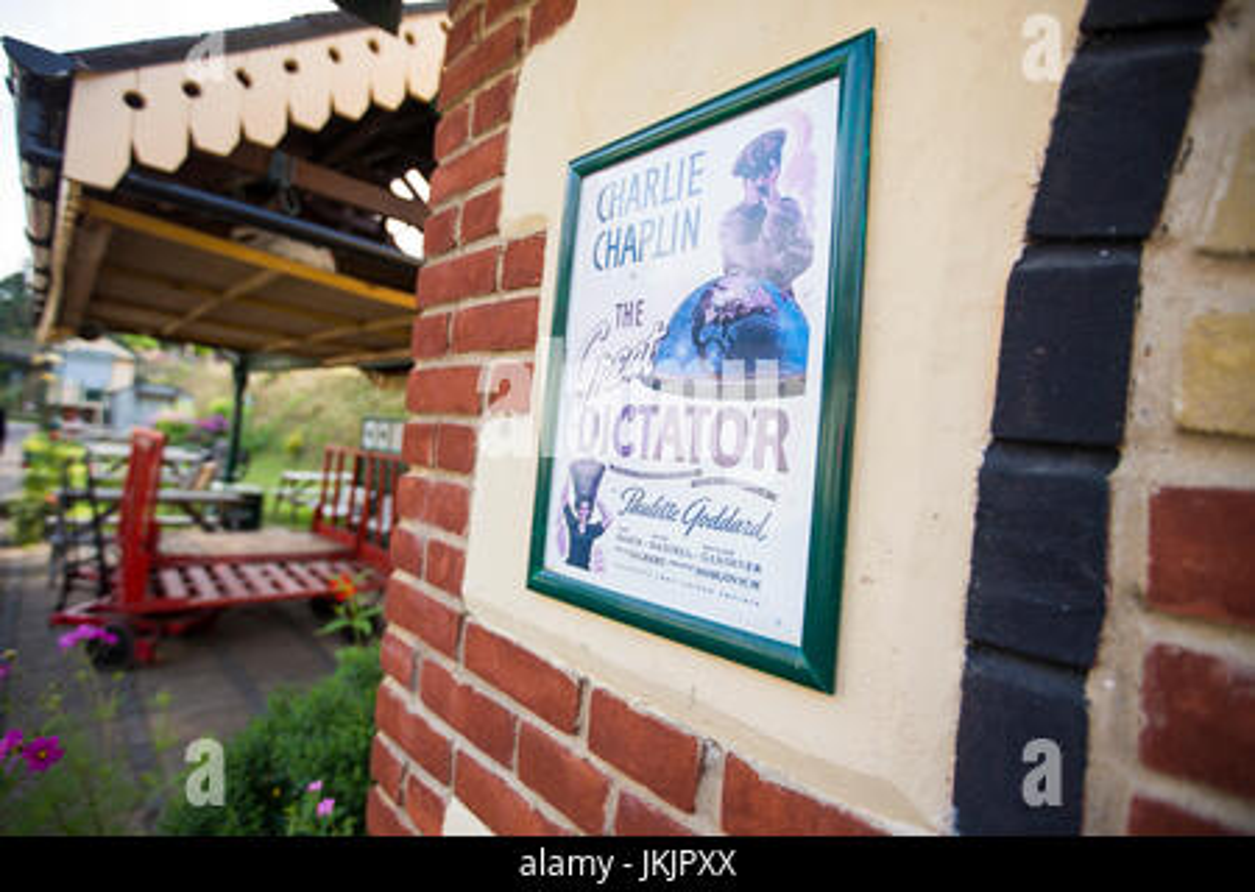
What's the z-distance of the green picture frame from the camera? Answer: I'd estimate 77.3 cm.
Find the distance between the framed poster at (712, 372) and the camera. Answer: That's 88.3 cm.
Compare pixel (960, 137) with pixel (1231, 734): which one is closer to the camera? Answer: Pixel (1231, 734), by the look of it.
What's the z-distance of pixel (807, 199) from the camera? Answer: Its depth is about 81.6 cm.
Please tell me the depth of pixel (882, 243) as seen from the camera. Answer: 75.9 cm.
